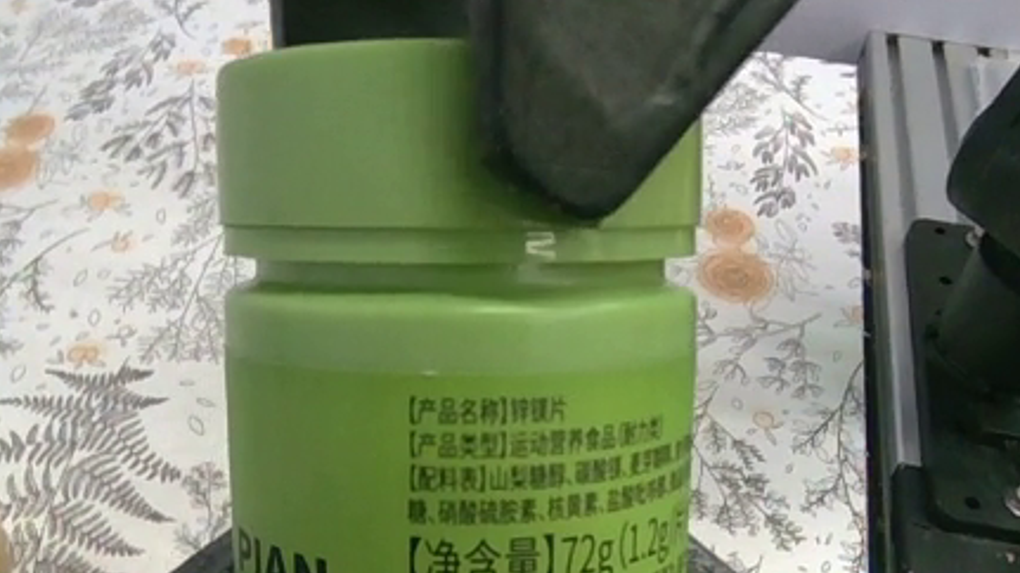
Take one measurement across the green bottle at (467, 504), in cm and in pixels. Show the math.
Real size ~ 4.5 cm
Opposite edges: (230, 504), (689, 504)
Size in pixels = 689 - 230 = 459 px
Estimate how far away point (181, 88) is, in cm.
62.2
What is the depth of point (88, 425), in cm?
44.5
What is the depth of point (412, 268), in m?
0.09
